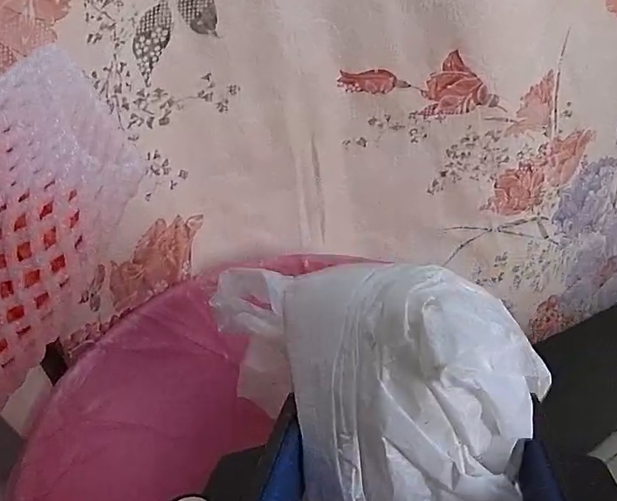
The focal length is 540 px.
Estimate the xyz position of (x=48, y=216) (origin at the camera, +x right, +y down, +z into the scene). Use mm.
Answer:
(-71, -10, 134)

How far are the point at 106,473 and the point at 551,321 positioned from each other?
390 mm

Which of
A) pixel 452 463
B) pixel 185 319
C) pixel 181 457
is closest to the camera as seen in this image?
pixel 452 463

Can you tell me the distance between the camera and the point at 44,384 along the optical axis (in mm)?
271

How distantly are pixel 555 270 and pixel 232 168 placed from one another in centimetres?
28.3

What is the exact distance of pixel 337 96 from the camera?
30.5cm

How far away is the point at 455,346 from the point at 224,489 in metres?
0.050

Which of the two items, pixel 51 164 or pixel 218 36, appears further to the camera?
pixel 218 36

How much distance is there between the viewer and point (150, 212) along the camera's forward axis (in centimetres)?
28.4

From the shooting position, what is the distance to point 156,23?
252 millimetres

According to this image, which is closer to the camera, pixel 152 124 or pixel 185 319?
pixel 152 124

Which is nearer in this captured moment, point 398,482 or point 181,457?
point 398,482

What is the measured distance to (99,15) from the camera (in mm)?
230

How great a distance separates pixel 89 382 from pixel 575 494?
26.1 cm

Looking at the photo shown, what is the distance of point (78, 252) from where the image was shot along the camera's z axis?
5.52 inches

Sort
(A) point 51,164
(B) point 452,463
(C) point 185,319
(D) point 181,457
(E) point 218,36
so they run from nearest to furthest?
1. (B) point 452,463
2. (A) point 51,164
3. (E) point 218,36
4. (C) point 185,319
5. (D) point 181,457

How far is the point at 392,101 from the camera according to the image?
1.027ft

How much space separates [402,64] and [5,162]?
0.232 metres

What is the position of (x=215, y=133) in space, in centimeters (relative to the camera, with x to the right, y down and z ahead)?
(-5.3, -6.4, 29.3)

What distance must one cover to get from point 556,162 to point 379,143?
0.144 metres

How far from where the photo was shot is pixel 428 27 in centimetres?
28.6

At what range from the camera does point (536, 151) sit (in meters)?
0.347

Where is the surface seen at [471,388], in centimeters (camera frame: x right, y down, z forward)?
(2.9, 2.5, 9.2)
